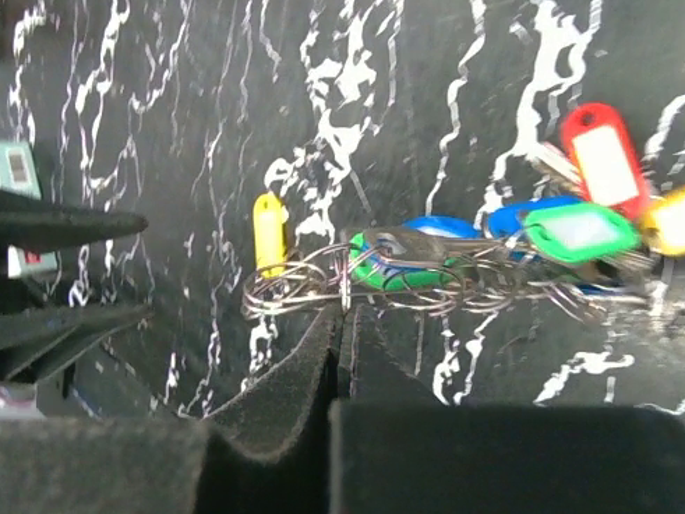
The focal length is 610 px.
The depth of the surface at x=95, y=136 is 47 centimetres.
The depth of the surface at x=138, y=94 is 42 centimetres.
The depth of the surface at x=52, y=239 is 33 centimetres.
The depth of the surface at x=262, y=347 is 38 centimetres.
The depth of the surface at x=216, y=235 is 39 centimetres.
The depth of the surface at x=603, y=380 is 25 centimetres.
